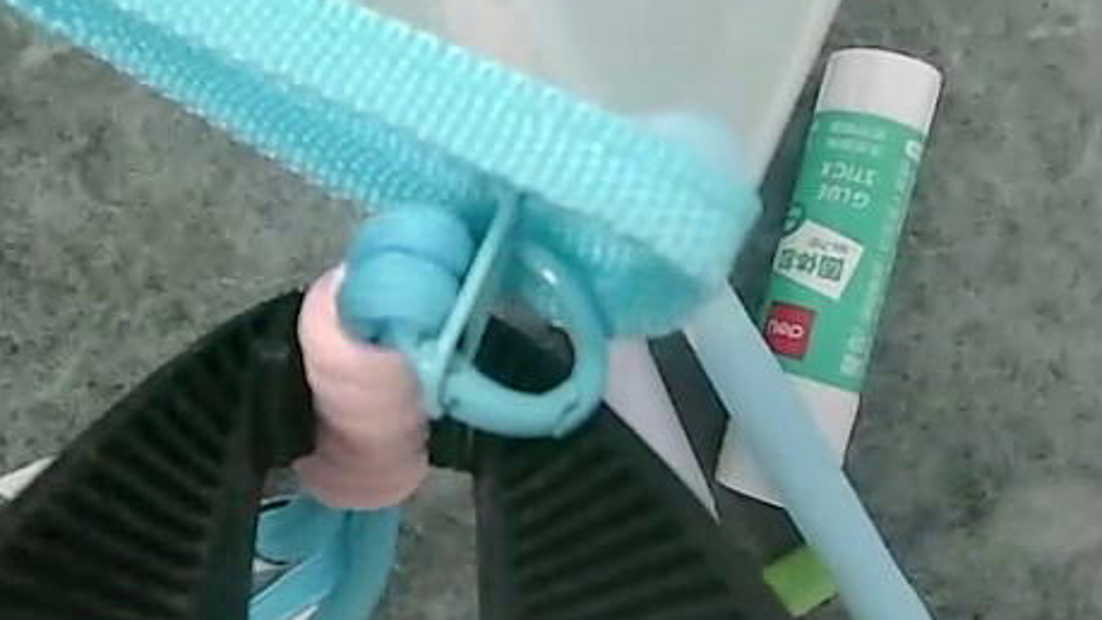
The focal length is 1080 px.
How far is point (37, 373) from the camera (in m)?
0.181
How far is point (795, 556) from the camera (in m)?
0.194
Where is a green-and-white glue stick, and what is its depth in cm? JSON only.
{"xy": [875, 114], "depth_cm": 19.3}
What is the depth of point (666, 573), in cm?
8.9
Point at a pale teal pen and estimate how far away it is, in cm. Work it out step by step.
Location: (783, 436)
Endpoints: (803, 535), (858, 501)
Span in pixels = √((858 - 803)² + (535 - 501)²) = 65 px
Physical span ≈ 1.0 cm
Distance from the camera = focal length · physical span / span in pixels = 1080 · 1.0 / 65 = 16.6 cm
